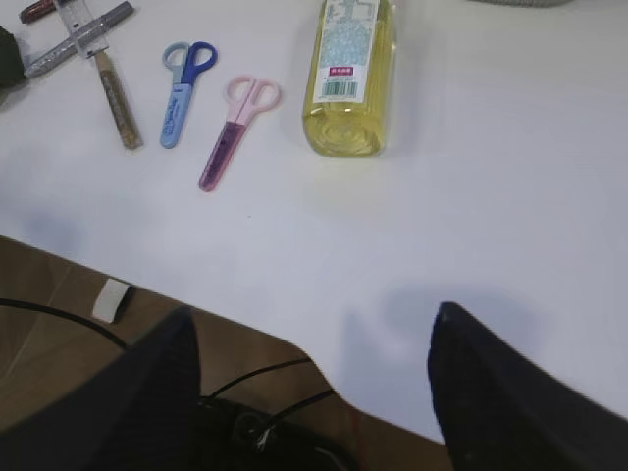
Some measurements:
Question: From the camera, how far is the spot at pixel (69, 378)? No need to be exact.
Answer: 1123 mm

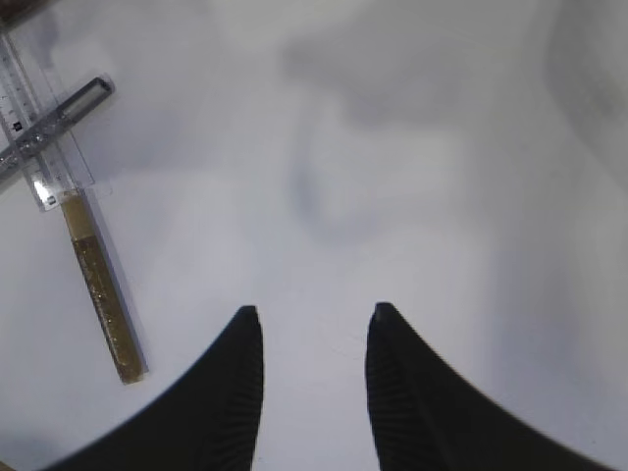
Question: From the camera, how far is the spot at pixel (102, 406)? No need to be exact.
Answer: 328 mm

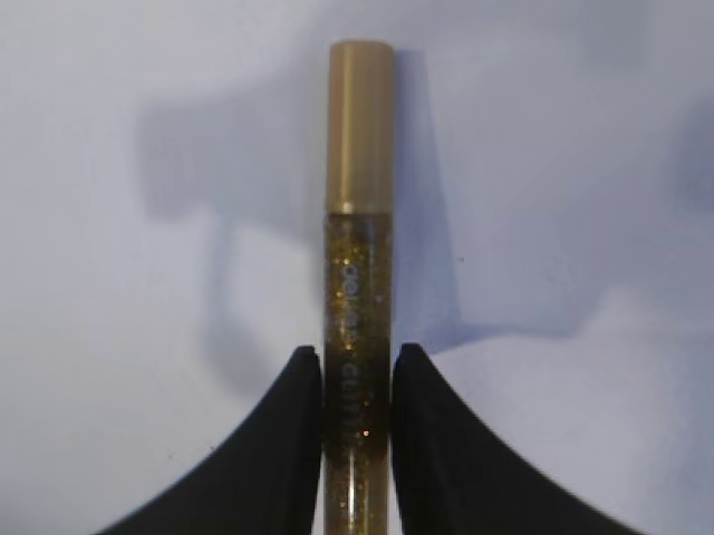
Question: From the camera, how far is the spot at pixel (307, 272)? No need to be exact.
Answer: 130 mm

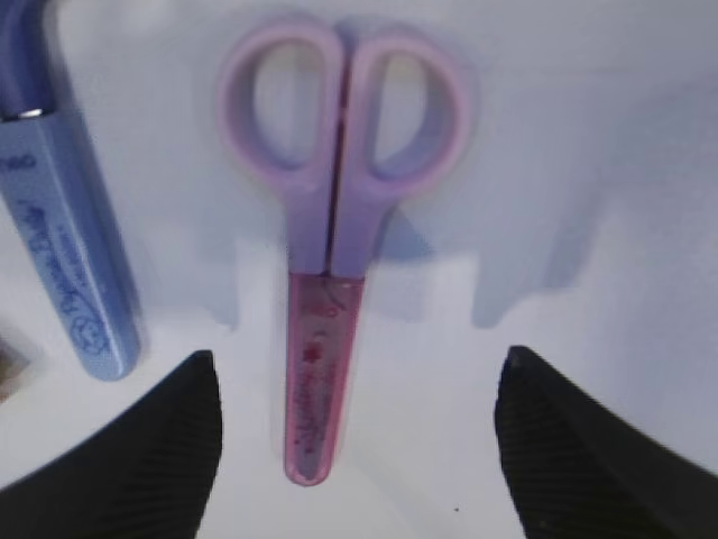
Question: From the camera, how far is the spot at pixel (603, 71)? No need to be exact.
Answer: 113 mm

